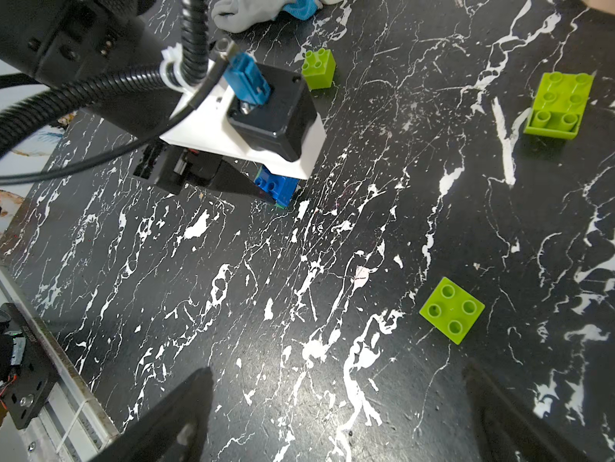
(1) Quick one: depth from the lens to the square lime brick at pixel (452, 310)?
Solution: About 18.3 centimeters from the camera.
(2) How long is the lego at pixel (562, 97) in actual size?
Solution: It's about 4.9 centimeters long.
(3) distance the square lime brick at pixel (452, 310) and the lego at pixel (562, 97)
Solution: That's roughly 17.1 centimeters.
